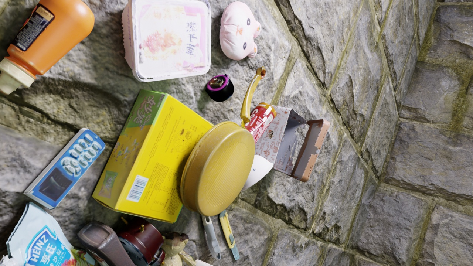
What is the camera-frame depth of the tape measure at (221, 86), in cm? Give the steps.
Edges: (209, 96), (230, 80)
Actual size across the line of sight ≈ 5.8 cm
Size in the image = sqrt((230 - 209)^2 + (96 - 80)^2) = 26 px
Focal length ≈ 340 px
Depth = focal length * actual size / size in the image = 340 * 5.8 / 26 = 75.8 cm
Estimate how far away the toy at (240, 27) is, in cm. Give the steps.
Edges: (239, 1), (239, 60)
Actual size across the line of sight ≈ 13.2 cm
Size in the image = 60 - 1 = 59 px
Depth = focal length * actual size / size in the image = 340 * 13.2 / 59 = 76.1 cm
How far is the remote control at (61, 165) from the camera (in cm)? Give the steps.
Edges: (95, 133), (37, 201)
Actual size across the line of sight ≈ 13.5 cm
Size in the image = sqrt((95 - 37)^2 + (201 - 133)^2) = 89 px
Depth = focal length * actual size / size in the image = 340 * 13.5 / 89 = 51.6 cm
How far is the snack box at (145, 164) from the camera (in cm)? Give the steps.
Edges: (177, 99), (126, 214)
Actual size across the line of sight ≈ 22.9 cm
Size in the image = sqrt((177 - 126)^2 + (214 - 99)^2) = 126 px
Depth = focal length * actual size / size in the image = 340 * 22.9 / 126 = 61.8 cm
